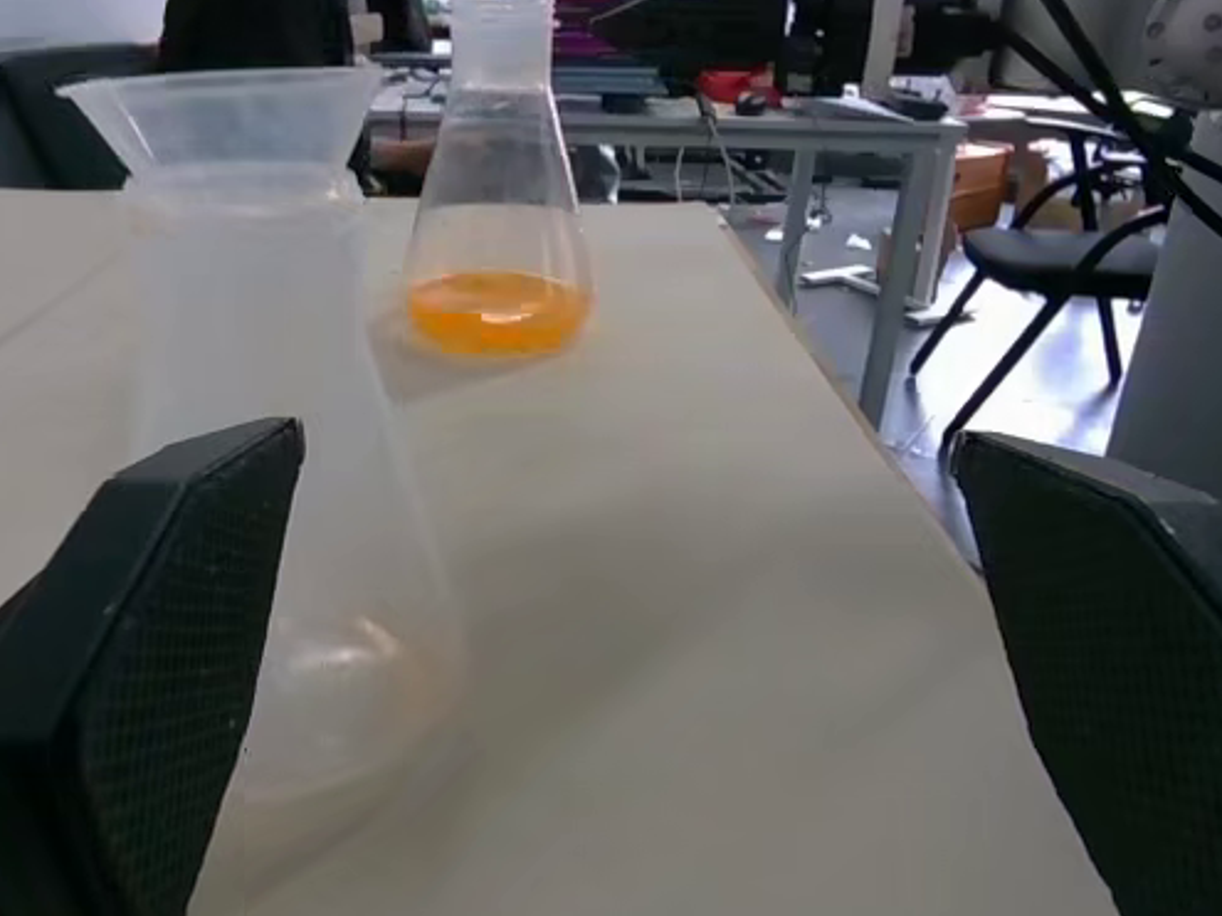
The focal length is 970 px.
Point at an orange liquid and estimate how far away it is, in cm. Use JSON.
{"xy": [470, 312], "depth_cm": 43.1}
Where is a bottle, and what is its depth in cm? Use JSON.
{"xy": [497, 258], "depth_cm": 41.2}
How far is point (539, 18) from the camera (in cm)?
35.5
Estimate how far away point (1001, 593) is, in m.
0.09
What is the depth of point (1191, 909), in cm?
6.6
